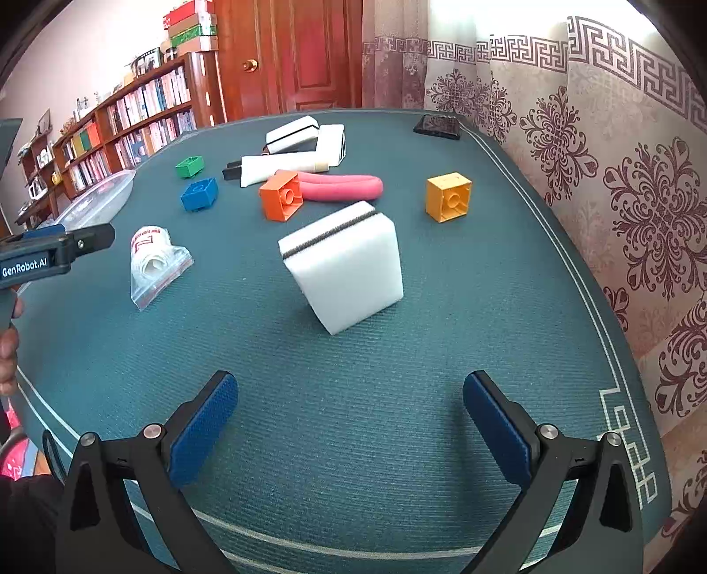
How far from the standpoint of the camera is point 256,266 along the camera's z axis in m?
0.182

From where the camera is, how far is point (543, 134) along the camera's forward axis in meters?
0.250

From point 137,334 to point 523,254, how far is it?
293 mm

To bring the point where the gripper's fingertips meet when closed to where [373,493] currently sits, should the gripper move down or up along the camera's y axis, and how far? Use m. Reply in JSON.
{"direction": "down", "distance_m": 0.045}

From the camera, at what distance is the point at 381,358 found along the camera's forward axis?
133 millimetres

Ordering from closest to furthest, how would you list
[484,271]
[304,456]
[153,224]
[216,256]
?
1. [304,456]
2. [484,271]
3. [216,256]
4. [153,224]

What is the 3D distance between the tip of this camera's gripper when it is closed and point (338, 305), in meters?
0.032

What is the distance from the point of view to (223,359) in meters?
0.135

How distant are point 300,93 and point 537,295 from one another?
1340 mm

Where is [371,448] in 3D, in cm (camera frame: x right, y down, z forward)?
(1.0, 6.6, 10.3)

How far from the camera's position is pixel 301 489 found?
0.090 meters

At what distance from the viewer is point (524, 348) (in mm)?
128

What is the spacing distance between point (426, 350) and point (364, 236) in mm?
66

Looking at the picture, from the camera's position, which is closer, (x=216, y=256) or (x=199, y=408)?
(x=199, y=408)

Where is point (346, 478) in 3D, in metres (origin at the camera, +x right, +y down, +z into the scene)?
(-0.001, 0.076, 0.094)

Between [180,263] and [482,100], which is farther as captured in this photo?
[482,100]

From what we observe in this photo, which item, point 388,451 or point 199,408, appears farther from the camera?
point 388,451

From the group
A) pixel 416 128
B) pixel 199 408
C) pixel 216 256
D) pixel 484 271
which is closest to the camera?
pixel 199 408

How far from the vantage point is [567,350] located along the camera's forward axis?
4.84 inches

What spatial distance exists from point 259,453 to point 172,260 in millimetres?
146

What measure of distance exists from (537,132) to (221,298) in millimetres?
424

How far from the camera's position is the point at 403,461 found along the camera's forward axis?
98mm

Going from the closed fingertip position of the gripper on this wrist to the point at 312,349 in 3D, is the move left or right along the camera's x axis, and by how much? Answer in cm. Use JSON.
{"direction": "left", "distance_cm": 2.0}

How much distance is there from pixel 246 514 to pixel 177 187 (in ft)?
1.254

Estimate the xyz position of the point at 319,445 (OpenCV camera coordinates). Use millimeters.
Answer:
(-13, 66, 105)

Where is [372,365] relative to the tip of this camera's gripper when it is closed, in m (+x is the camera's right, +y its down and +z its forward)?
(0.010, -0.002, 0.001)

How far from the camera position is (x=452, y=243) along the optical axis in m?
0.188
